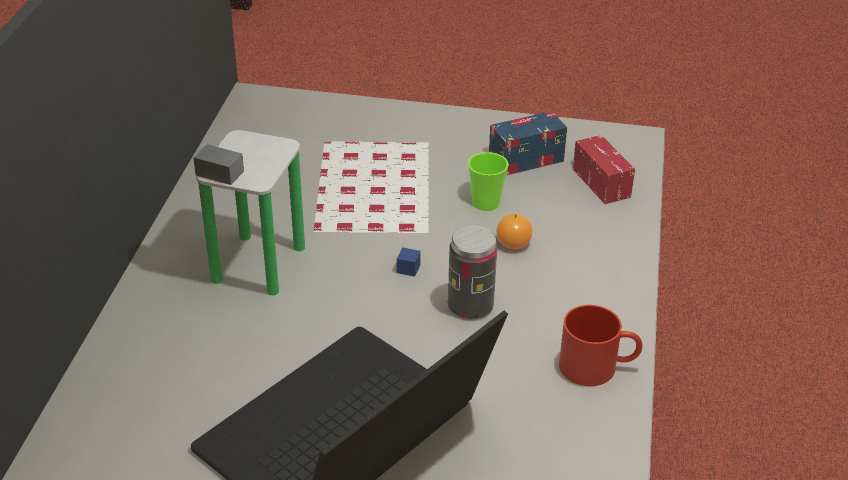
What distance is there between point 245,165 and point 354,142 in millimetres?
486

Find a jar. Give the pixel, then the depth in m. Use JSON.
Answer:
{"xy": [472, 272], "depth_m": 1.941}

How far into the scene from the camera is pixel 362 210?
224.5 cm

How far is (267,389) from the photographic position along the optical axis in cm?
186.3

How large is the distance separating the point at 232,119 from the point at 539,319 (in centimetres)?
84.8

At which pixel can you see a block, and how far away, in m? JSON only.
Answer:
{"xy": [218, 164], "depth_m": 1.908}

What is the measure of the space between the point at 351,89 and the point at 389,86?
0.120m

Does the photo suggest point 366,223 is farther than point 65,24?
Yes

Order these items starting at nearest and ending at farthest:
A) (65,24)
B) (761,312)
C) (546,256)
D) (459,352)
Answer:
(459,352) < (65,24) < (546,256) < (761,312)

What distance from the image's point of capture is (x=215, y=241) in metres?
2.022

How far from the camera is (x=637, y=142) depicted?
243.5 cm

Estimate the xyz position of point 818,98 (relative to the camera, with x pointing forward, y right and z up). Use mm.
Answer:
(3744, 1232, 442)

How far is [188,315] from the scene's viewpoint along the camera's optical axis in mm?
2011

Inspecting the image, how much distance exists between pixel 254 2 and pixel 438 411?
274.6 cm

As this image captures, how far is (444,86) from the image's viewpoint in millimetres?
3775

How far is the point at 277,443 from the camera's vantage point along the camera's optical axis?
177.5cm

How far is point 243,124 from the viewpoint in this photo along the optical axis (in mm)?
2471

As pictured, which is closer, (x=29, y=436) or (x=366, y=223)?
(x=29, y=436)

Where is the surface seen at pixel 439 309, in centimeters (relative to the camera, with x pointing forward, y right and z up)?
(203.0, 2.6, -11.8)
